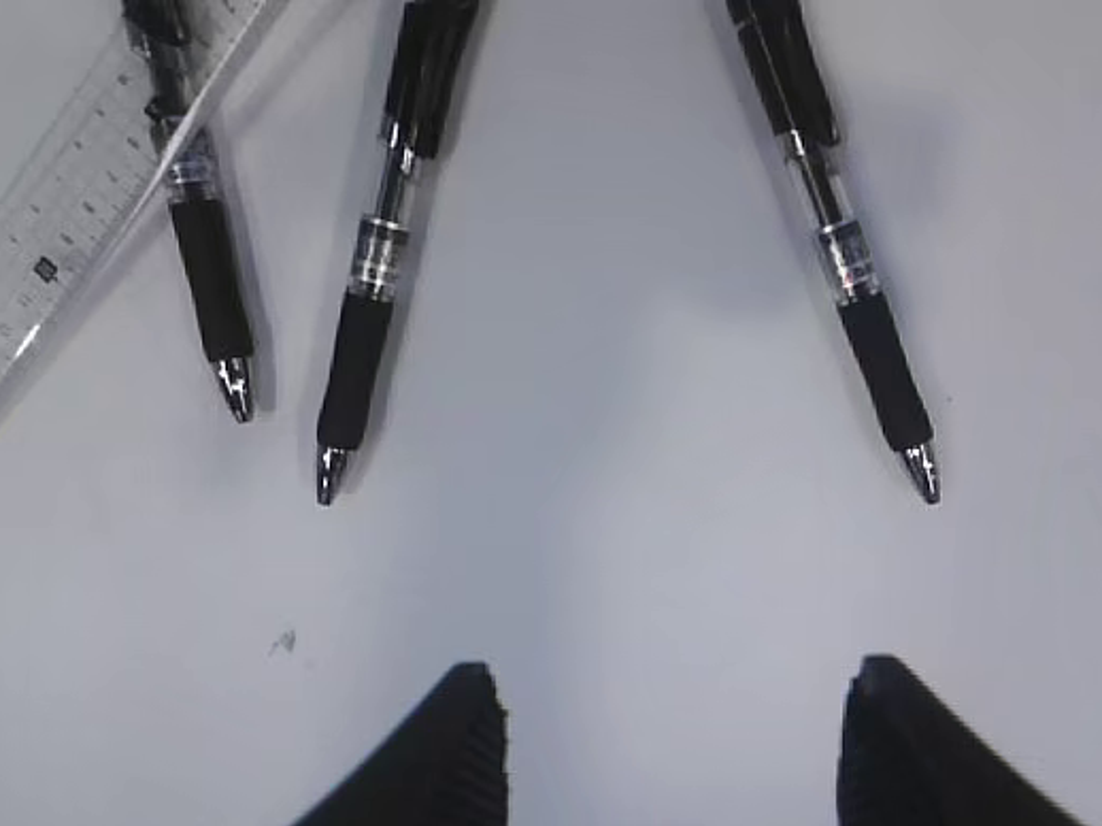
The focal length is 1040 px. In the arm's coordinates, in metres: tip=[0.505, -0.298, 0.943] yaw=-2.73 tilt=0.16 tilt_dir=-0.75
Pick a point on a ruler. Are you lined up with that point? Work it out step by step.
Ruler: at (81, 190)
Spot straight below the gripper: (690, 408)
Offset right in the picture ≈ -0.146 m
Offset up in the picture ≈ 0.052 m
Picture right, in the arm's axes = (cos(yaw), sin(yaw)) = (cos(-2.73), sin(-2.73)) = (-0.916, -0.400)
Picture up, in the arm's axes = (-sin(yaw), cos(yaw)) = (0.400, -0.916)
Move = offset right × picture right + offset up × picture up = -0.146 × (-0.916, -0.400) + 0.052 × (0.400, -0.916) = (0.155, 0.011) m
New position = tip + move = (0.505, -0.298) + (0.155, 0.011) = (0.660, -0.287) m
Length of the move = √(0.155² + 0.011²) = 0.155 m
Lined up (within 0.02 m)? 0.155 ≥ 0.02, so no
